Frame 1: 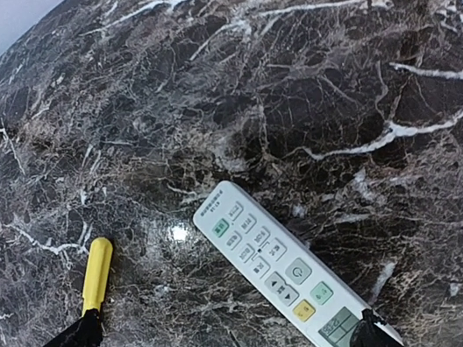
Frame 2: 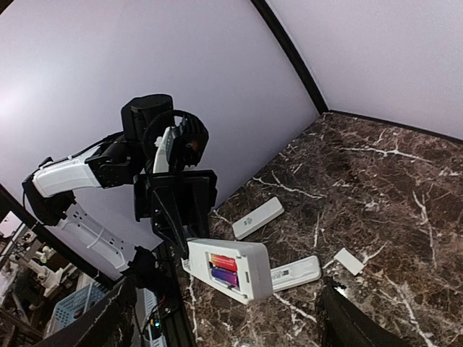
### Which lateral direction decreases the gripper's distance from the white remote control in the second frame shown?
Right.

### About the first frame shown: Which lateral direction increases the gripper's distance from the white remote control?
Left.

